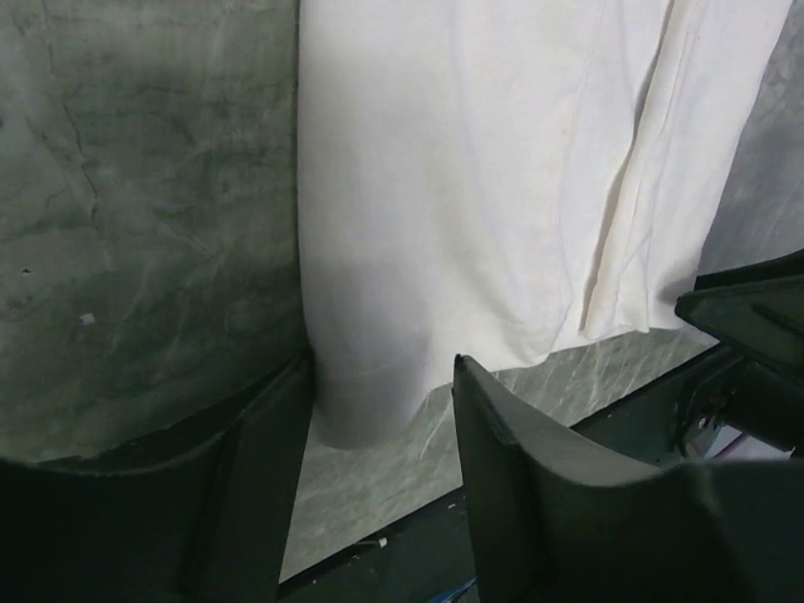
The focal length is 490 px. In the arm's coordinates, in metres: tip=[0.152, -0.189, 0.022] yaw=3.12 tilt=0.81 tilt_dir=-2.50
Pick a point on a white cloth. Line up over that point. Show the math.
White cloth: at (515, 162)
Where the gripper would land: (374, 359)
Offset right in the image ≈ 0.071 m
Offset up in the image ≈ 0.052 m
Image right, in the arm's axes = (cos(yaw), sin(yaw)) = (cos(3.12), sin(3.12)) = (-1.000, 0.022)
Image up, in the arm's axes = (-sin(yaw), cos(yaw)) = (-0.022, -1.000)
Move = offset right · image right + offset up · image up = 0.071 · (-1.000, 0.022) + 0.052 · (-0.022, -1.000) = (-0.072, -0.050) m
Goal = tip + move = (0.152, -0.189) + (-0.072, -0.050) = (0.080, -0.239) m
Distance to move = √((-0.072)² + (-0.050)²) = 0.088 m
Lined up already (within 0.02 m)? 0.088 ≥ 0.02, so no
